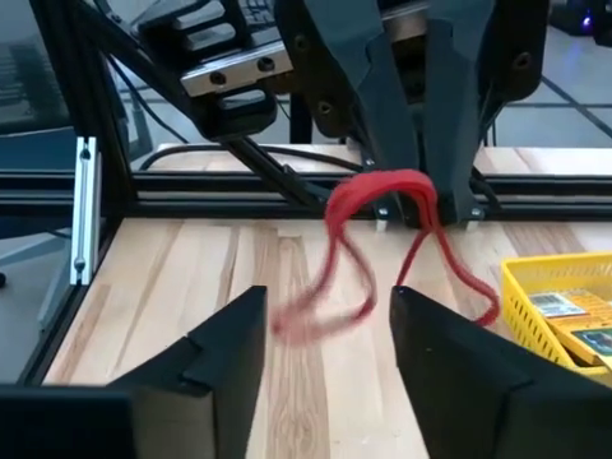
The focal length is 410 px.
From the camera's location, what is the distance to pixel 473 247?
0.468 metres

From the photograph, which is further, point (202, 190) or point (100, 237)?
point (202, 190)

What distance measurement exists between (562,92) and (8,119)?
340.7 cm

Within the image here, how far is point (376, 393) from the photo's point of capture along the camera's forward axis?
333 mm

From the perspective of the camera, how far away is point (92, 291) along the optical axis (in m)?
0.401

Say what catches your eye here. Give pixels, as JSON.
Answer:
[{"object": "red rubber band", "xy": [361, 193]}]

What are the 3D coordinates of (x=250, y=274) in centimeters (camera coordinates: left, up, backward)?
(5.8, -4.7, -42.7)

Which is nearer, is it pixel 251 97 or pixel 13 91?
pixel 251 97

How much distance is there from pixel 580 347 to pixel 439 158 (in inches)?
11.85

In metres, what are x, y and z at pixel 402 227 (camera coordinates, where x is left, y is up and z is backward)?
(-0.112, 0.002, -0.491)

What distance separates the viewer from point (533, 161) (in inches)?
24.03

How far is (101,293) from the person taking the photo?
0.401 meters

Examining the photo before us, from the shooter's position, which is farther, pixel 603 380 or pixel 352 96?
pixel 603 380

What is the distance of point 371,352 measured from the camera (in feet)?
1.185

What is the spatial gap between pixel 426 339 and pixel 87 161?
0.429 metres

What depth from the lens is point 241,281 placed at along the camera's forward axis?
16.54 inches

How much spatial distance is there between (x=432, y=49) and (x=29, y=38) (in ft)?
4.971

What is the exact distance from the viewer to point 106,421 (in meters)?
0.034
